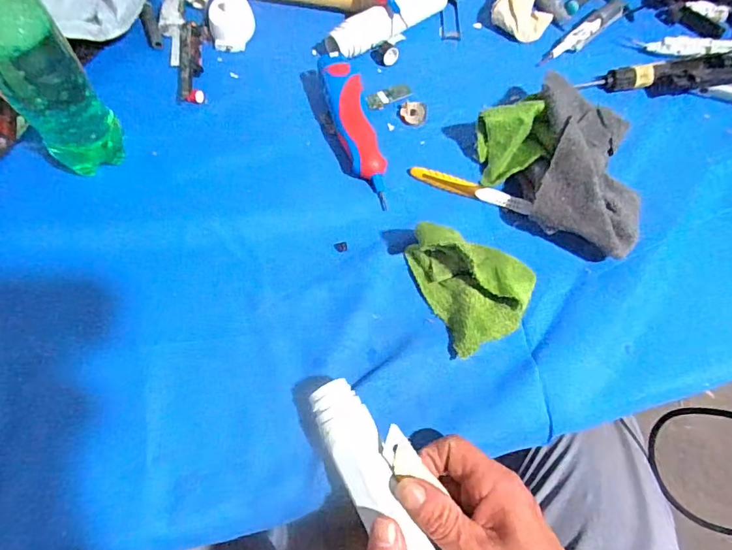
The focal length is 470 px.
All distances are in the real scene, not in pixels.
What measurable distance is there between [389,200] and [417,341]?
128mm

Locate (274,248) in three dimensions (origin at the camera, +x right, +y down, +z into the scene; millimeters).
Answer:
(-77, -22, 394)

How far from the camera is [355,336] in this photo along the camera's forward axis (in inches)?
14.19

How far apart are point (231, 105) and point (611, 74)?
0.372 meters

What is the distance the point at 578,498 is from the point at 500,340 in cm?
17.6

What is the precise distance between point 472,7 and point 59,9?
443 mm

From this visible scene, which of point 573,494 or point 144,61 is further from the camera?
point 144,61

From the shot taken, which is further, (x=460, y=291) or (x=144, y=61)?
(x=144, y=61)

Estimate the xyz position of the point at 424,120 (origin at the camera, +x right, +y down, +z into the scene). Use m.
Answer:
(0.056, -0.147, 0.450)

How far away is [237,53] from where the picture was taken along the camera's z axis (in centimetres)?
49.0

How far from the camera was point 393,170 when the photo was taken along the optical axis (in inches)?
16.63

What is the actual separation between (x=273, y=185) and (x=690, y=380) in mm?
364

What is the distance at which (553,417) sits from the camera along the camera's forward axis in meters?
0.337

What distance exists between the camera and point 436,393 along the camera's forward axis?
342 mm

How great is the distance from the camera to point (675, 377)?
0.345 m

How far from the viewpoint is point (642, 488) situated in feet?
1.332

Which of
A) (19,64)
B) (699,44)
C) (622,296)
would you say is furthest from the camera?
(699,44)

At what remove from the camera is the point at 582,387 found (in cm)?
34.1

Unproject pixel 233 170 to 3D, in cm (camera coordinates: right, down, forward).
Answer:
(-12.0, -9.5, 43.0)

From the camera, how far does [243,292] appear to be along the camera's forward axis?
37.8 cm

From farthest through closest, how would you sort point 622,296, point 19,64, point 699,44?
1. point 699,44
2. point 622,296
3. point 19,64

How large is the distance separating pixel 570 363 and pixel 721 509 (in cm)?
83.9

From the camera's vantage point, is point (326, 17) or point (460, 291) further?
point (326, 17)
